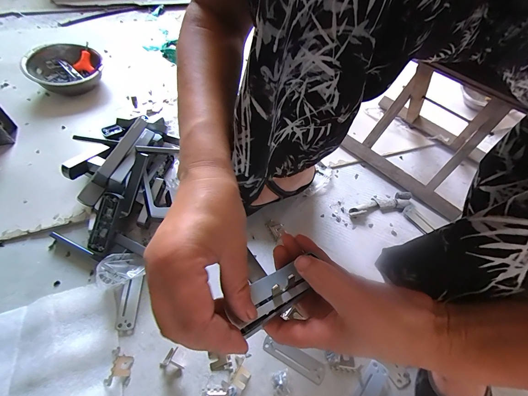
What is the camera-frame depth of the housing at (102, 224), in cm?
44.1
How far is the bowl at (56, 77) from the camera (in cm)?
69.9
